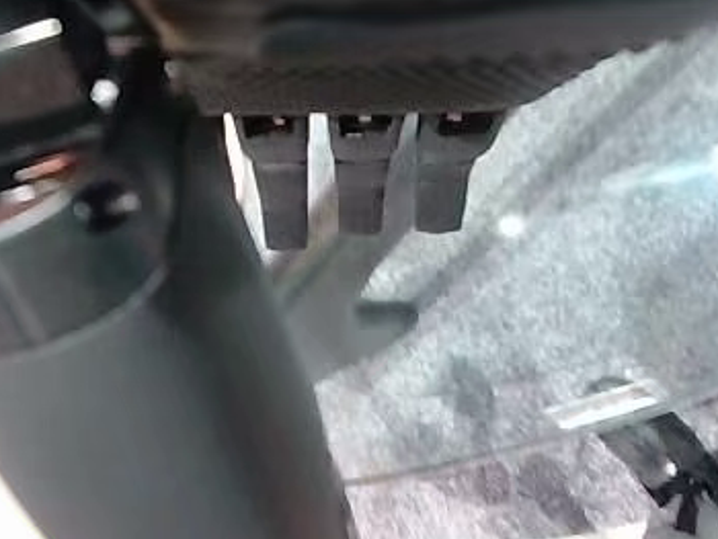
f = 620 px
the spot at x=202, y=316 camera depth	7.1 cm.
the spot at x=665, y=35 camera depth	6.7 cm.
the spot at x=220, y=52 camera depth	6.2 cm.
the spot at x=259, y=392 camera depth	8.0 cm.
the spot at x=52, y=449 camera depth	6.9 cm.
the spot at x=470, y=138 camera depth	11.8 cm.
